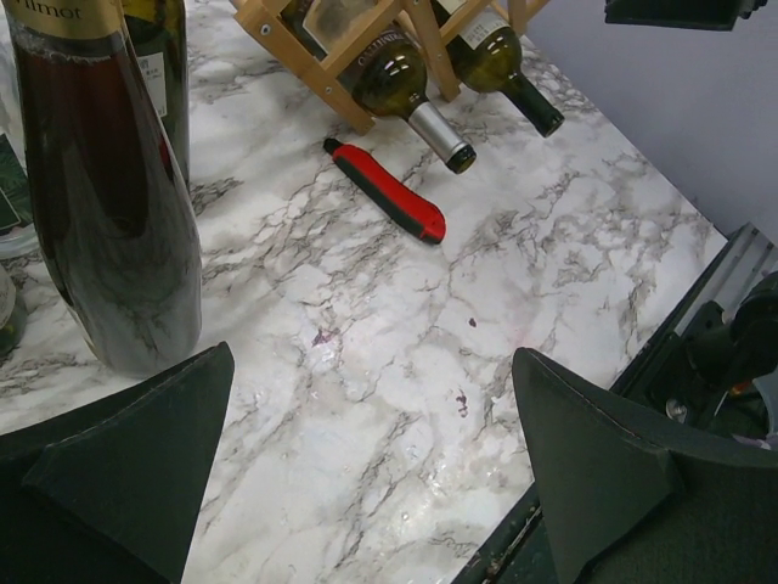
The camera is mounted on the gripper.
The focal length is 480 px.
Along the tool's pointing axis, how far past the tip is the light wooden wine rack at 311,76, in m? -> Around 0.307 metres
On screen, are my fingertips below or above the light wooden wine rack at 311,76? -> Below
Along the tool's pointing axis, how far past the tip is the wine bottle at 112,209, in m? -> Around 0.071 metres
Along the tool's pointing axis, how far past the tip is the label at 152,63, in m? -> Around 0.183 metres
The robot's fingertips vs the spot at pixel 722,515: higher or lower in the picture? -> Higher
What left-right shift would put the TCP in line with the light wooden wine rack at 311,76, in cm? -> 5.9 centimetres left
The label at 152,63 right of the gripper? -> No
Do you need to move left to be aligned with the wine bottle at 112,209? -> Yes
